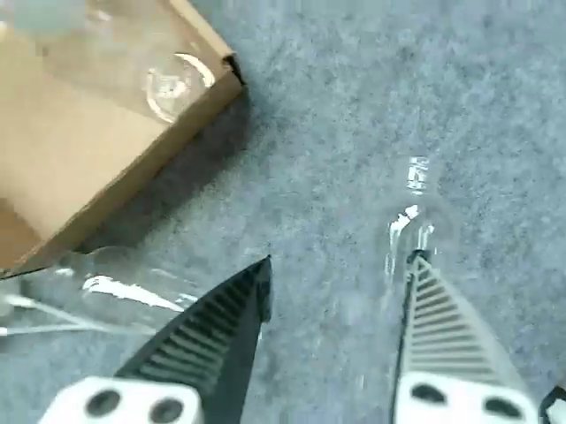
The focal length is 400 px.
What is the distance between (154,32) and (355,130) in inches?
4.59

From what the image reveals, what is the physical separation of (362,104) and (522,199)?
0.308 ft

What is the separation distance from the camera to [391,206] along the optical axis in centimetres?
20.8

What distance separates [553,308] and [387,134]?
124mm

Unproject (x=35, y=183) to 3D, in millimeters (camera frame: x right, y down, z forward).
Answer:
(-136, -16, 221)

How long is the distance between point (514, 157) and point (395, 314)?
100mm

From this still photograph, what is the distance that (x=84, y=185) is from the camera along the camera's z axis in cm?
21.9

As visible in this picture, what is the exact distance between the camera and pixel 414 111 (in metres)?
0.203

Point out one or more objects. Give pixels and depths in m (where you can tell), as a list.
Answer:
- counter (354, 106): 0.205 m
- box (133, 168): 0.185 m
- clear bottle (411, 208)

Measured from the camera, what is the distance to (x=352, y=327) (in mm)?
214

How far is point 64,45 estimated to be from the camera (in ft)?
0.702

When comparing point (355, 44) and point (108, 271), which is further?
point (108, 271)

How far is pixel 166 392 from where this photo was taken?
0.075 meters

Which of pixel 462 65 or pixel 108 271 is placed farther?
pixel 108 271

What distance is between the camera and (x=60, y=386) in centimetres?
23.1

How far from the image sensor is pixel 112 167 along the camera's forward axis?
217 mm

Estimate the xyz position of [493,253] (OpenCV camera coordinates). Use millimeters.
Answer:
(108, 21, 207)
